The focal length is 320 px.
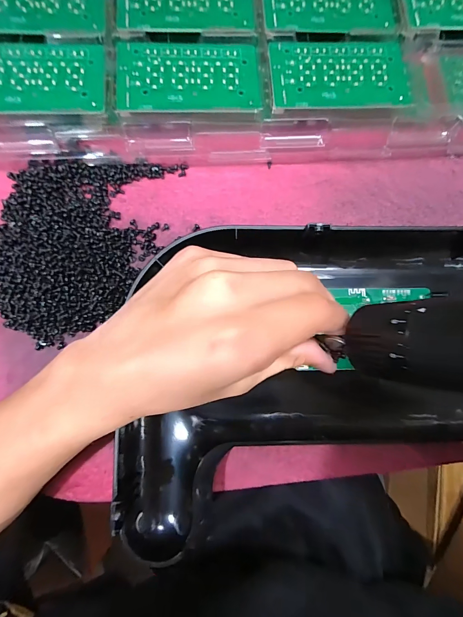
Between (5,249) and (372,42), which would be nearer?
(5,249)

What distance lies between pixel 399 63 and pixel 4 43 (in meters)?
0.303

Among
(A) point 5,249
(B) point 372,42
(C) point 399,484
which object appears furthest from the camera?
(C) point 399,484

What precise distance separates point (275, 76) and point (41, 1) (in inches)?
7.48

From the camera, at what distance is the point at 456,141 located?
262mm

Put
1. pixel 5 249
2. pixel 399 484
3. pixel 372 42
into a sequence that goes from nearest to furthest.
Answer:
pixel 5 249
pixel 372 42
pixel 399 484

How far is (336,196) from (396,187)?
52mm

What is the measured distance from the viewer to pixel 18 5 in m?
0.242

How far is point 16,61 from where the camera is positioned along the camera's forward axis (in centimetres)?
23.5

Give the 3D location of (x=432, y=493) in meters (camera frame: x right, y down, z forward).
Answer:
(0.309, 0.284, 0.490)

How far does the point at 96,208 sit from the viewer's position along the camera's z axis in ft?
0.809

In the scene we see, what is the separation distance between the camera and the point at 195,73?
0.795 ft

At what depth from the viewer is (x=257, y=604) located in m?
0.255

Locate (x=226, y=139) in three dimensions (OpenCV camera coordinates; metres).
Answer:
(-0.004, -0.133, 0.250)

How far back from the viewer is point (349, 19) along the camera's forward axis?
0.846ft

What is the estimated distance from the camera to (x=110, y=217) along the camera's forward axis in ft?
0.815

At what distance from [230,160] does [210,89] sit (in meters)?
0.051

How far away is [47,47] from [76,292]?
0.186 m

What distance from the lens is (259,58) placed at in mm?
247

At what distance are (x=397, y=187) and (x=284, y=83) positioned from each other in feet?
0.400

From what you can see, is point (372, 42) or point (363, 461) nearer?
point (363, 461)

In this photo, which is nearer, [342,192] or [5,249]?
[5,249]

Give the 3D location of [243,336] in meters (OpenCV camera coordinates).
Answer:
(0.004, 0.010, 0.118)
